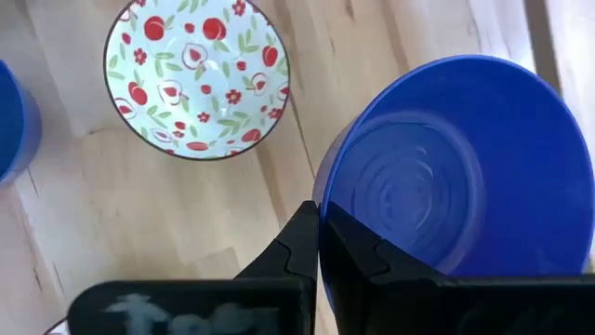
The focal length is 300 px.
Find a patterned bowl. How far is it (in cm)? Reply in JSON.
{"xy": [197, 65], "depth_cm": 24.4}
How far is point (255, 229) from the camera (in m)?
0.266
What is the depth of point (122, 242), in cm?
23.8
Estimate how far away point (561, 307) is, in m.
0.036
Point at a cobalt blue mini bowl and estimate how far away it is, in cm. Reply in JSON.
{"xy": [25, 140], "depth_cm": 18.7}
